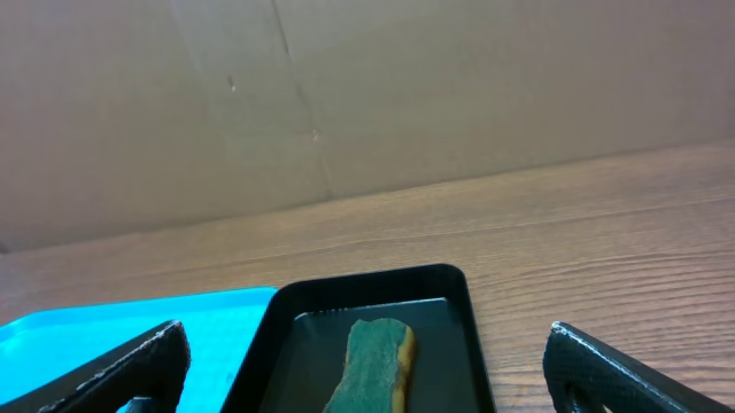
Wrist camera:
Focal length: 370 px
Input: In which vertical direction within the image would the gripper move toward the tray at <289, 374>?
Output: Down.
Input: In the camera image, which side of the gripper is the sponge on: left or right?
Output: Right.
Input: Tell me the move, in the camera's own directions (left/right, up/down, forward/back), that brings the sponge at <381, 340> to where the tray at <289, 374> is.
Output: 7.9 centimeters to the left / 3.9 centimeters down / 2.4 centimeters forward.
